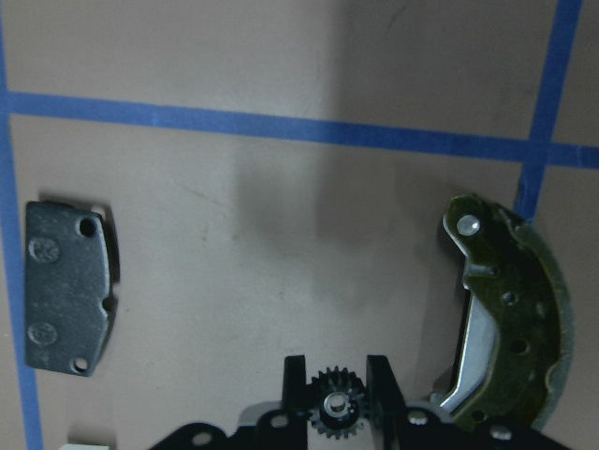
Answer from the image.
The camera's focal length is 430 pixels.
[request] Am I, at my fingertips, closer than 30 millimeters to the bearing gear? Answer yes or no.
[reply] yes
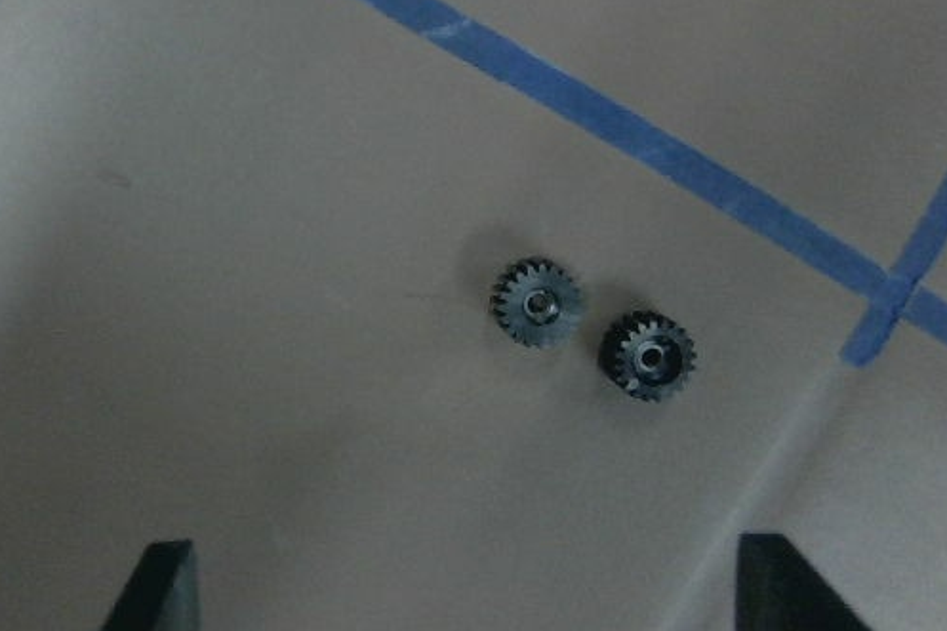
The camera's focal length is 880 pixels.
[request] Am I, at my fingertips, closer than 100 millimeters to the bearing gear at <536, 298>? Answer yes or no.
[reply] yes
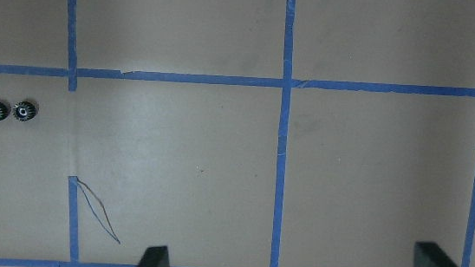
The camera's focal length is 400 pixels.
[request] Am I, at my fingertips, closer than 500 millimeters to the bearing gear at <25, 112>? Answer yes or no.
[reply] yes
